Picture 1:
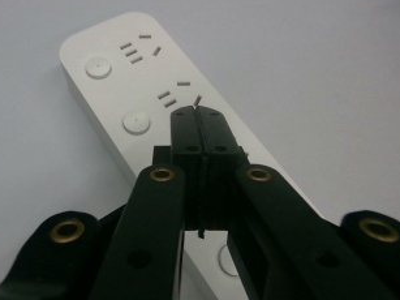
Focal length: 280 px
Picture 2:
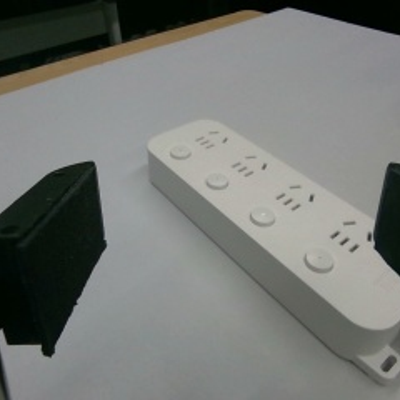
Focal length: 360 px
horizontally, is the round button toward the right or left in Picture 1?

Left

